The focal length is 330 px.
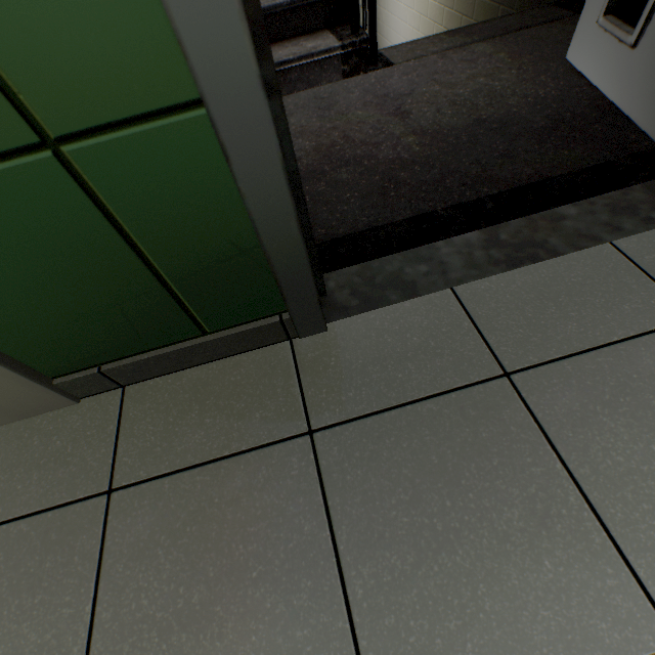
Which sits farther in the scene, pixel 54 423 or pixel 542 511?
pixel 54 423

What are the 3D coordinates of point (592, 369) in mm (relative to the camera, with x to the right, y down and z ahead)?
(631, 101, 781)

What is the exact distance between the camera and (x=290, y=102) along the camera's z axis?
1887 mm

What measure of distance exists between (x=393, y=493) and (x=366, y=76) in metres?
2.23

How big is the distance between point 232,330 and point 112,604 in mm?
619

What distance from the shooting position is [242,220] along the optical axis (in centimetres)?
64

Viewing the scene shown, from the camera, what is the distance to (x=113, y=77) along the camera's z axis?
430 mm

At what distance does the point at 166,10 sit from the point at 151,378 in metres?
0.83

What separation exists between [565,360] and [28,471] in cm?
139

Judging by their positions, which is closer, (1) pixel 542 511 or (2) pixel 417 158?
(1) pixel 542 511

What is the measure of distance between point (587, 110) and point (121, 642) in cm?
228

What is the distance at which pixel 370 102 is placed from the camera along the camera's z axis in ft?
5.70

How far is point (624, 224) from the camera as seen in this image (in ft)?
3.34

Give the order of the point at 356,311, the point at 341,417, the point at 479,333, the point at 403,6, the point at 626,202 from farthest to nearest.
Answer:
the point at 403,6 > the point at 626,202 > the point at 356,311 > the point at 479,333 > the point at 341,417

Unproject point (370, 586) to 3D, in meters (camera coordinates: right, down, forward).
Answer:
(0.08, 0.49, 0.61)

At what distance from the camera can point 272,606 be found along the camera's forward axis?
62cm

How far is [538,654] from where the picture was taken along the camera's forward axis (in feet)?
1.76

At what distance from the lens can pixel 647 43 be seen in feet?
3.95

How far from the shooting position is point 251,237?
67 centimetres

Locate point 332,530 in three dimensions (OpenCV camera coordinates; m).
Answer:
(0.01, 0.42, 0.67)

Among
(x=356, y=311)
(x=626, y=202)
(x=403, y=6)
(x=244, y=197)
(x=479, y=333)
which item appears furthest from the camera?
(x=403, y=6)

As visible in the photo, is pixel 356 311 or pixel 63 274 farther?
pixel 356 311

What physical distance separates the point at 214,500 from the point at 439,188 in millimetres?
1253
